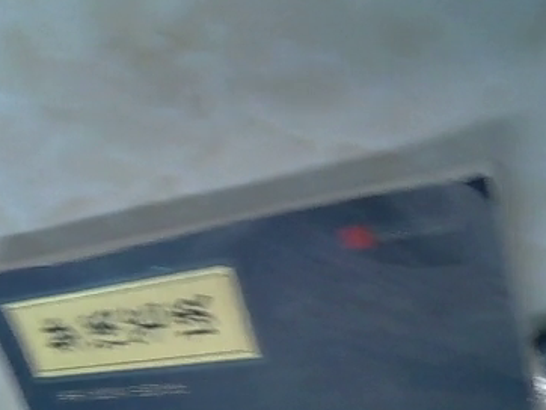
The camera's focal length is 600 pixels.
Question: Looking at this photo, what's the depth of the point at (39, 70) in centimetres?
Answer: Roughly 20.3 cm from the viewpoint.

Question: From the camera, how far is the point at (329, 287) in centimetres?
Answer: Depth: 16.3 cm.

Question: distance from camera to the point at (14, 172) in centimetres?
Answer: 21.6 cm, roughly.

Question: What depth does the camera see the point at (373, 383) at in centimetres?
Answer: Around 16.6 cm.

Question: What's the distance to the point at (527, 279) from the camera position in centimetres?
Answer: Around 15.4 cm.

